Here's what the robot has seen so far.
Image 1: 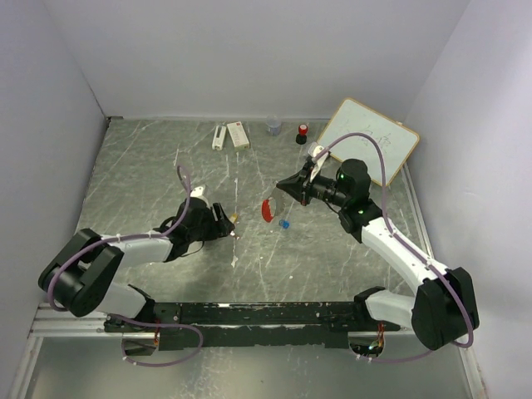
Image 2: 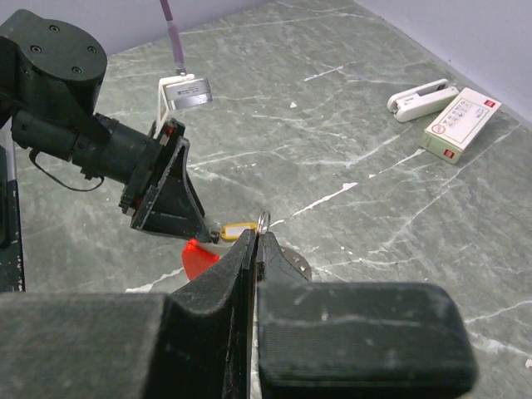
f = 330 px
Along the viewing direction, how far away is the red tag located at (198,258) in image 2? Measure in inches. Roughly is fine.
Estimated at 14 inches.
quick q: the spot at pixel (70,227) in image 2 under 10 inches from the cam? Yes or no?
No
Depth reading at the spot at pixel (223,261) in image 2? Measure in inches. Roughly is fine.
Looks like 4 inches.
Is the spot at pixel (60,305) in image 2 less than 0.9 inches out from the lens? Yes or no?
No
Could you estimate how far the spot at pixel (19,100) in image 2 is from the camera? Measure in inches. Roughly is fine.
The depth is 10 inches.
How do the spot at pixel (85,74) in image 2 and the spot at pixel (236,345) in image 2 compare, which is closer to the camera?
The closer one is the spot at pixel (236,345) in image 2.
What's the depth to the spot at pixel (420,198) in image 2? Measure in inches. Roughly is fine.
Somewhere near 17 inches.
